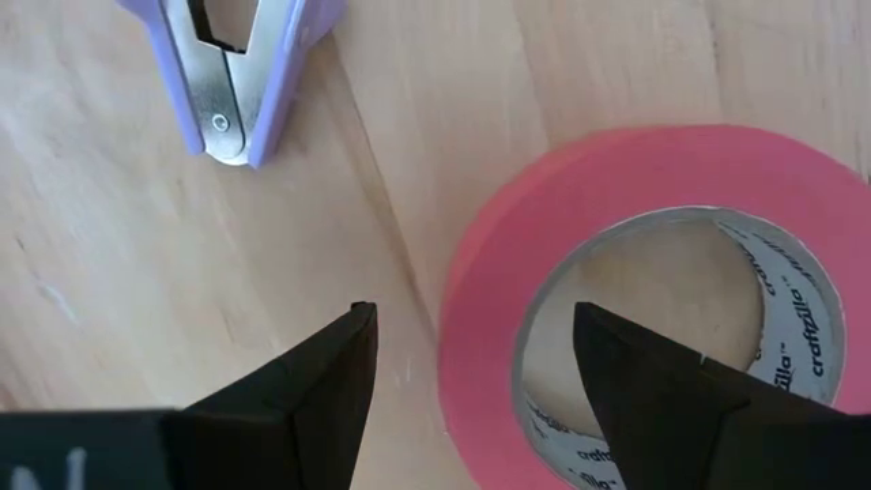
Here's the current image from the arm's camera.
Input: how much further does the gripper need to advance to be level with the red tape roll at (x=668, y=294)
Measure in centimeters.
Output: 2.3 cm.
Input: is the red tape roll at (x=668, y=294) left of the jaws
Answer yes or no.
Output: no
